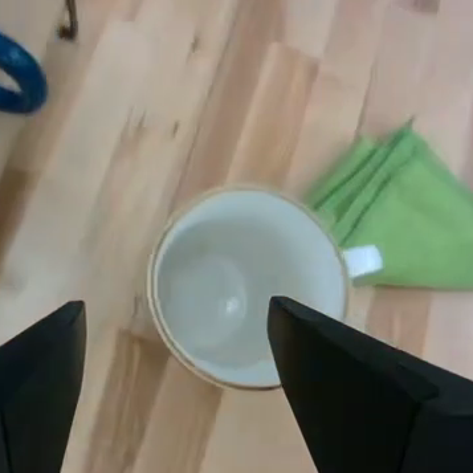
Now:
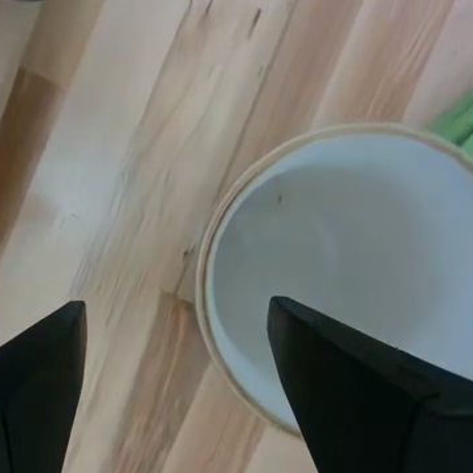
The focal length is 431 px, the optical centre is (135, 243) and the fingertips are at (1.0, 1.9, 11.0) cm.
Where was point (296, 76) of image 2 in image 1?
[206, 165]
